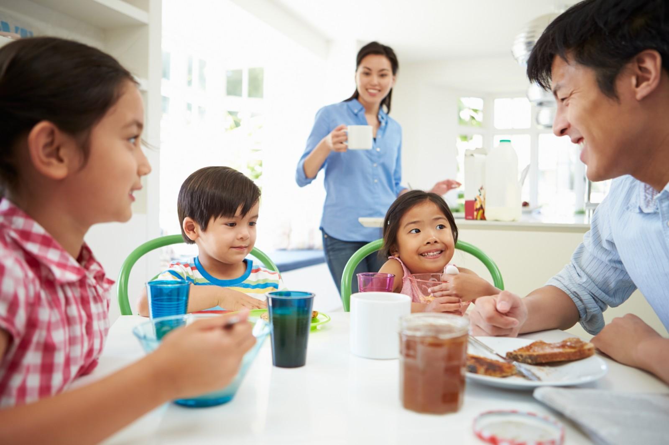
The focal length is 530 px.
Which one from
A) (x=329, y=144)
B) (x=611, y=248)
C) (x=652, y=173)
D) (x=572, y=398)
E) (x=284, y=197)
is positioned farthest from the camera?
(x=284, y=197)

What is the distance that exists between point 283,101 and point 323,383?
5375 millimetres

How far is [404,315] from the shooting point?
653 mm

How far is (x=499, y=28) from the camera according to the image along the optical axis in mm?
5902

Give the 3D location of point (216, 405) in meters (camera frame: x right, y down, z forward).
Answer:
(-0.14, 0.22, 0.64)

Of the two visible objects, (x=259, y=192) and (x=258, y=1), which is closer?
(x=259, y=192)

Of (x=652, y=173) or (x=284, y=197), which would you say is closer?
(x=652, y=173)

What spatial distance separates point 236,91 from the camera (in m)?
5.40

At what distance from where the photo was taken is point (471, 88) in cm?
792

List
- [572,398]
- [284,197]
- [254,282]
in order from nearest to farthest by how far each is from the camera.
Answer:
[572,398] < [254,282] < [284,197]

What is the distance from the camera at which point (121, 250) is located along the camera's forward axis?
2.53 m

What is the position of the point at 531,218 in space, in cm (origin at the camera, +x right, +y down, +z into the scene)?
(139, -3, 370)

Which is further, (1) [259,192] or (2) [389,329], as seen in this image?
(1) [259,192]

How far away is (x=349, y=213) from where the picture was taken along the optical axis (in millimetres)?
2670

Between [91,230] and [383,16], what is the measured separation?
4149mm

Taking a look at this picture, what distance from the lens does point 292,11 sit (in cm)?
523

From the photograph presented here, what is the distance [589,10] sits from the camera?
3.10ft

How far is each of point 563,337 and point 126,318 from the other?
0.91 meters

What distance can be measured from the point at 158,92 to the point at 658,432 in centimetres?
270

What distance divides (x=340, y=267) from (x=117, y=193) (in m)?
2.01

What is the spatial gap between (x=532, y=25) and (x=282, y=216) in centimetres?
300

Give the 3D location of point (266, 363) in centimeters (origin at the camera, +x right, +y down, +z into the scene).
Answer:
(-11, 22, 82)

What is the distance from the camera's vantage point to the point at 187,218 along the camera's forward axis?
5.21ft
